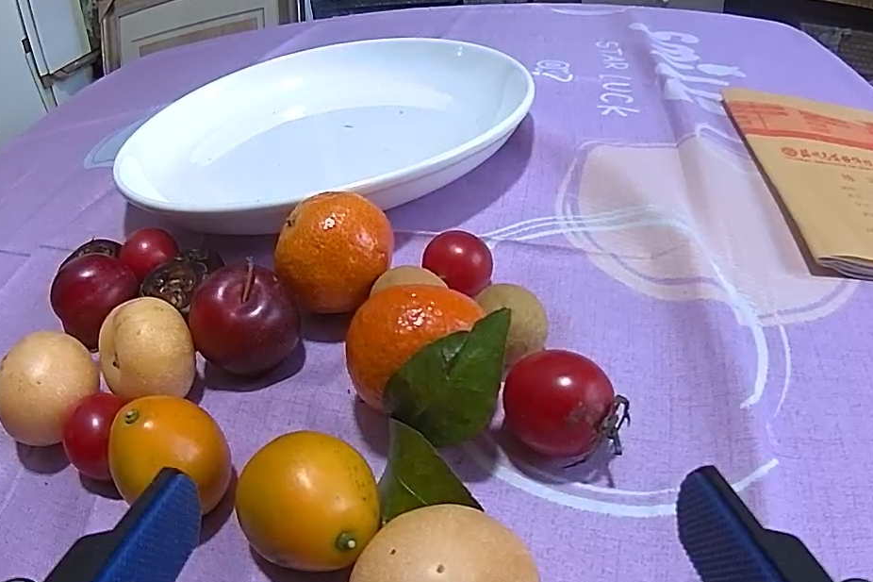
If a robot sorting these two by position mixed up its rule and ordered them left-to-right instead of right-to-left, which comes first, the leafy tangerine at (409, 333) or the tan booklet? Answer: the leafy tangerine
Pulling a string tight with the red tomato at (557, 401) as the anchor and the tan booklet as the far end, which way does it stretch in the image, right or left? Answer: right
If columns are counted from the image's right edge, is the red tomato at (557, 401)'s column number minus the yellow-orange fruit at (307, 500)'s positive or negative? Answer: negative
Exchanging the dark plum with the leafy tangerine at (409, 333), does the dark plum travel toward the image's right or left side? Answer: right
Compared with the tan booklet, does the red tomato at (557, 401) need the focus ring turned more toward minimum focus? Answer: yes
With equal real widths, which would appear narrower in the image: the tan booklet or the leafy tangerine at (409, 333)? Answer: the tan booklet
